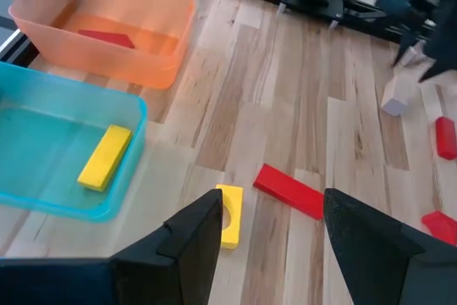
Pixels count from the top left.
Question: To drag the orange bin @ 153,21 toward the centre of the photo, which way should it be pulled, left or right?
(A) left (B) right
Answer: B

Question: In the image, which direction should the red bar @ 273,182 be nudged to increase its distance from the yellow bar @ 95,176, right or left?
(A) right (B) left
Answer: A

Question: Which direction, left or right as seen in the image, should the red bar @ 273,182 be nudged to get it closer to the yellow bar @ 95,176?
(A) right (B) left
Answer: B

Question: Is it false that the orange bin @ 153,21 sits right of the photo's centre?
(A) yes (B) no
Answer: A

